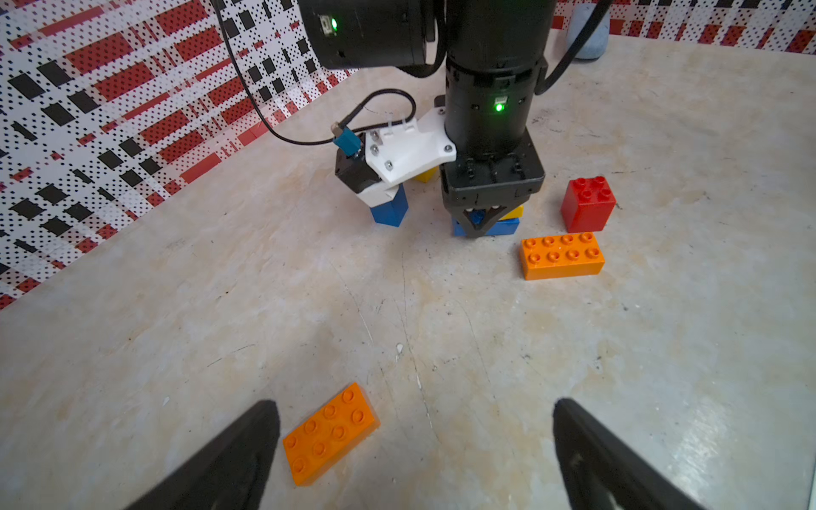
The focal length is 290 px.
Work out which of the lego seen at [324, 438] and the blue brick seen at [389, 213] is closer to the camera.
The lego.
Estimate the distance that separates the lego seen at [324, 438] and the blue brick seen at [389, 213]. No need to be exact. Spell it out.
Twenty-one centimetres.
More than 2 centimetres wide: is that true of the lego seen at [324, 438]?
Yep.
